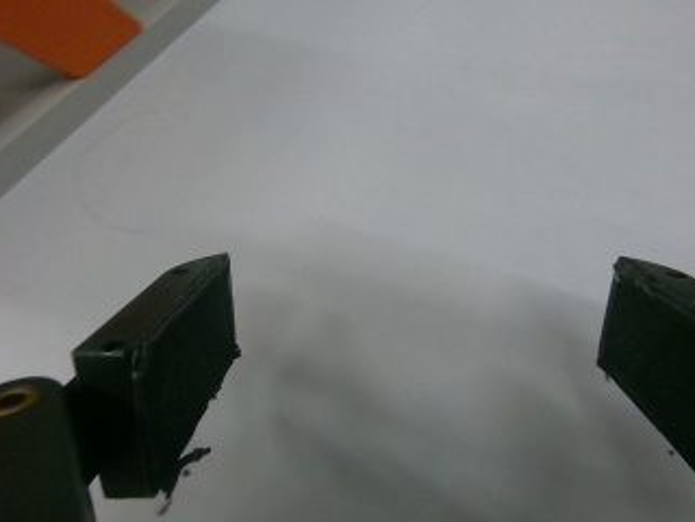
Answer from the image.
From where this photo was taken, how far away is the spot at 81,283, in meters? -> 0.134 meters
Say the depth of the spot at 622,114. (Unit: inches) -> 6.8 inches
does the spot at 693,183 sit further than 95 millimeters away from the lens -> yes
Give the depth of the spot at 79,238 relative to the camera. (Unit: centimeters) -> 14.4 centimeters
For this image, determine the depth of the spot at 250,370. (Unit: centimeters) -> 11.8 centimeters
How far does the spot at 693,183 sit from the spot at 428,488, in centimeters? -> 13.3 centimeters
